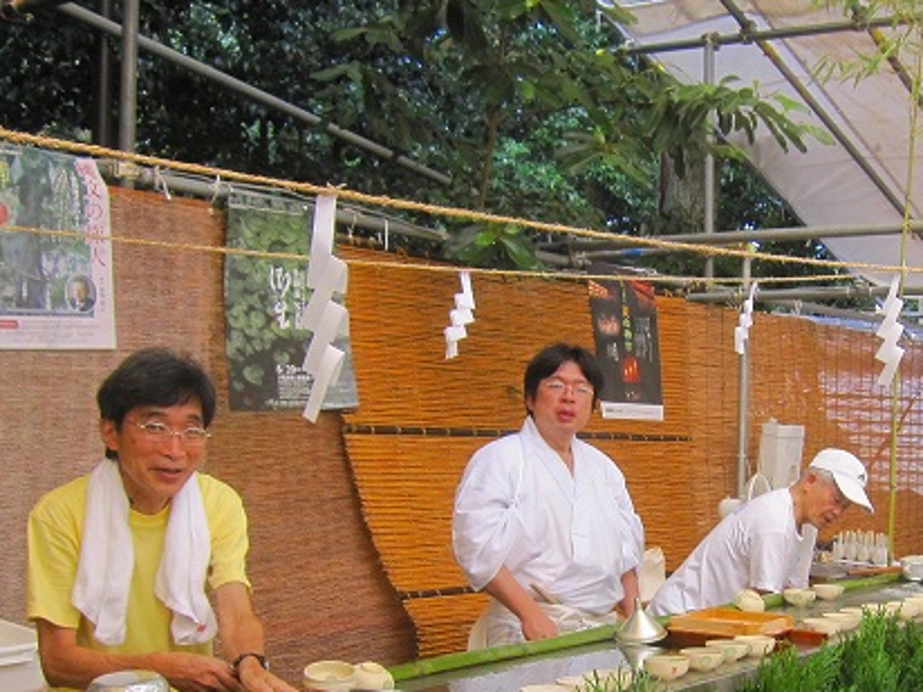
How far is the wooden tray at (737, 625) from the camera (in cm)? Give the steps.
Opposite edges: (665, 629), (792, 617)
Real size ≈ 36.5 cm
Apparent size = √((792 - 665)² + (629 - 617)²) = 128 px
Focal length ≈ 1270 px
Depth = focal length · real size / apparent size = 1270 · 36.5 / 128 = 362.1 cm
